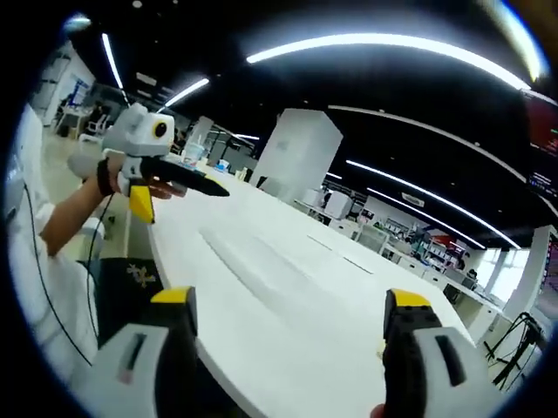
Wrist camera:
checking depth order, the spot at pixel (225, 292) or the spot at pixel (427, 216) nearer the camera?
[a] the spot at pixel (225, 292)
[b] the spot at pixel (427, 216)
=> a
Estimate how far from the lens the spot at pixel (296, 229) is.
[a] 1.34 m
[b] 0.73 m
=> b
Estimate how far from the lens the spot at pixel (222, 85) is.
[a] 7.38 m
[b] 1.70 m
[c] 15.41 m
[d] 3.54 m
=> d
The spot at pixel (227, 151) vs the spot at pixel (364, 224): how much deeper into the scene is the first?
[a] 5.37 m
[b] 2.48 m
[c] 3.65 m
[d] 7.91 m
=> b
Report the point-to-point distance between the spot at pixel (296, 229) and the spot at pixel (227, 151).
[a] 4.86 m
[b] 2.72 m
[c] 1.52 m
=> a
